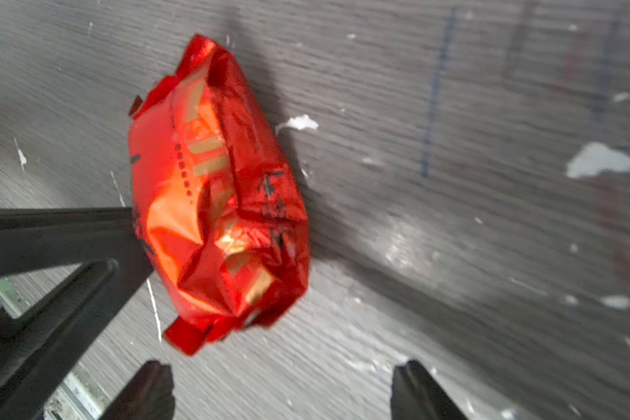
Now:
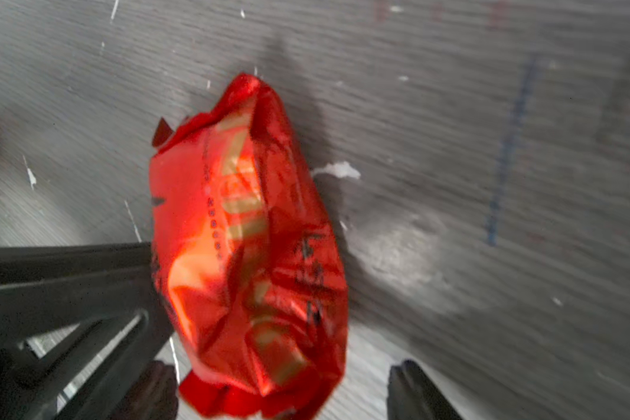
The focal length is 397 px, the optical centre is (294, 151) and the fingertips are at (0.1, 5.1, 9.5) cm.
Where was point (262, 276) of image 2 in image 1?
[230, 213]
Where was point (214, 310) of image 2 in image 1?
[188, 246]
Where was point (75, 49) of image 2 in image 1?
[65, 30]
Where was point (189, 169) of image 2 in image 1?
[160, 123]
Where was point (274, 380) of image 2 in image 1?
[245, 298]
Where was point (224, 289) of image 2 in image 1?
[196, 224]
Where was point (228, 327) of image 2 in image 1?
[203, 260]
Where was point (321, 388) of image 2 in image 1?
[287, 298]
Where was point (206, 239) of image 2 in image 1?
[177, 180]
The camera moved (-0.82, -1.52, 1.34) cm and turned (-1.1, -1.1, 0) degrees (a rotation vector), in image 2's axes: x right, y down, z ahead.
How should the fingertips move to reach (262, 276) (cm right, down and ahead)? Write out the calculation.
Match in image 1: (230, 213)
Lens distortion: small
Without the rotation = (230, 213) rotated by (1.1, 1.1, 0) degrees = (238, 205)
Disparity in y = 205 - 276 = -71 px
Pixels from centre = 205 - 151 = 54 px
Depth = (focal length * move down - pixels from centre * move ahead) / disparity = (397 * (-1.52) - 54 * 1.34) / (-71) = (-603.44 - 72.36) / (-71) = -675.8 / (-71) = 9.5 cm
Right of the camera: about -0.8 cm
Down from the camera: about 2.8 cm
From the fingertips = (right, down, depth) - fingertips = (-0.8, 2.8, 9.5) - (0.1, 5.1, 9.5) = (-0.9, -2.3, 0.0) cm
Between the fingers? no
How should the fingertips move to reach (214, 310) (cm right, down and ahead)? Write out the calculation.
Match in image 1: (188, 246)
Lens distortion: small
Without the rotation = (188, 246) rotated by (1.1, 1.1, 0) degrees = (197, 238)
Disparity in y = 238 - 310 = -72 px
Pixels from centre = 238 - 151 = 87 px
Depth = (focal length * move down - pixels from centre * move ahead) / disparity = (397 * (-1.52) - 87 * 1.34) / (-72) = (-603.44 - 116.58) / (-72) = -720.02 / (-72) = 10.0 cm
Right of the camera: about -2.0 cm
Down from the camera: about 3.7 cm
From the fingertips = (right, down, depth) - fingertips = (-2.0, 3.7, 10.0) - (0.1, 5.1, 9.5) = (-2.1, -1.4, 0.5) cm
Between the fingers? maybe
